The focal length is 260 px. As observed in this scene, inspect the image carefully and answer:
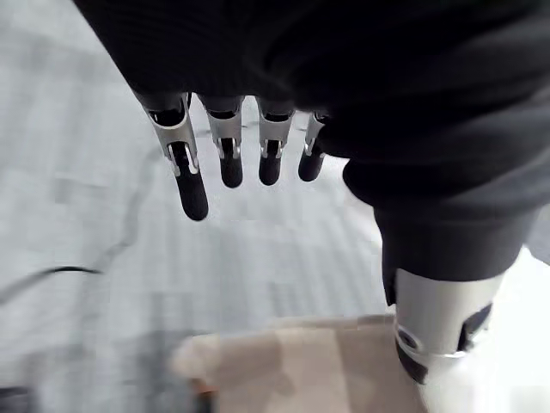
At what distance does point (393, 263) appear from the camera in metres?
0.076

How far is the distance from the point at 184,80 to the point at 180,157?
0.063 meters

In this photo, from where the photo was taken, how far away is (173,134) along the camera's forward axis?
4.83 inches

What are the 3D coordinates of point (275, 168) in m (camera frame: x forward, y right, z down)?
(0.199, -0.005, -0.035)

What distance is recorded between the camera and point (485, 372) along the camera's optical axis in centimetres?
15.2

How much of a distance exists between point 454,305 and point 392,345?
0.172 metres

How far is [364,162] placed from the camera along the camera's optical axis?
6.0cm

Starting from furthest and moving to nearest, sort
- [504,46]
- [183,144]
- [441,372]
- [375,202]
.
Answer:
[183,144] → [441,372] → [375,202] → [504,46]

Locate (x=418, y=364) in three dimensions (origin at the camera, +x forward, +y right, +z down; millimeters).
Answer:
(100, 52, 58)

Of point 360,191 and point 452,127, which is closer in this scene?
point 452,127

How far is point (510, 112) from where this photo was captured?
0.043 metres

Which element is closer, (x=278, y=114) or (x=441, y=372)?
(x=441, y=372)

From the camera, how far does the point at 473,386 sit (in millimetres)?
144

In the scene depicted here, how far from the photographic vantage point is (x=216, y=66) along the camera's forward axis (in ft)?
0.238

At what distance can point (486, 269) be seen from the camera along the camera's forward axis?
0.201ft

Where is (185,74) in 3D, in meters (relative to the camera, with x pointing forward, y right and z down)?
(0.077, -0.029, -0.041)

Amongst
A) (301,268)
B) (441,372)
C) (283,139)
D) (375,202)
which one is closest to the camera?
(375,202)

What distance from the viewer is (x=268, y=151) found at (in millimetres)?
179

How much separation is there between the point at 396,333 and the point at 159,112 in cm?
13.0

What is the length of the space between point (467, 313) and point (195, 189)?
0.142 m

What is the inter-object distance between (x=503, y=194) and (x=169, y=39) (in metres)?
0.081

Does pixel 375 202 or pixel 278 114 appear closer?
pixel 375 202

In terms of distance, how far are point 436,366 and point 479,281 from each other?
0.164 feet
